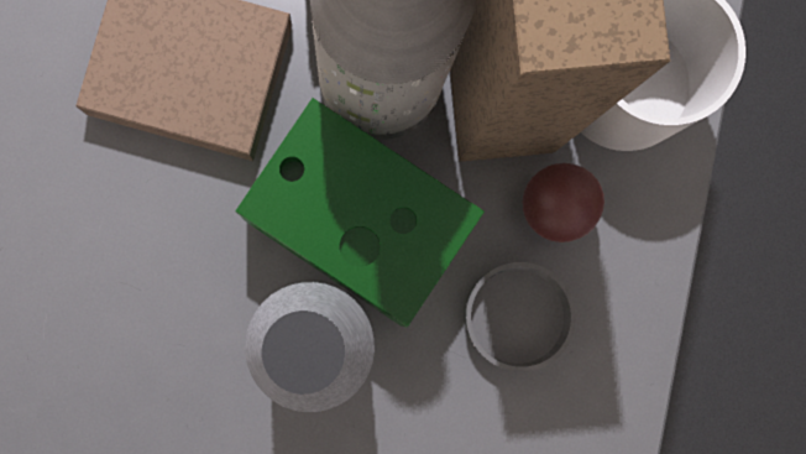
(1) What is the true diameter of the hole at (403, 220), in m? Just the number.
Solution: 0.014
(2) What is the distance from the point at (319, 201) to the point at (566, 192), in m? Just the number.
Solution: 0.128
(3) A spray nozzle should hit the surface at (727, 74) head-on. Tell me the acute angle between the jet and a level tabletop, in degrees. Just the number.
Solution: 0
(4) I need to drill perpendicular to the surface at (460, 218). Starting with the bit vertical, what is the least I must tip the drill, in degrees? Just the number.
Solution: 0
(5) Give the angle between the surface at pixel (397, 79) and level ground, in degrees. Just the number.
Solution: 90
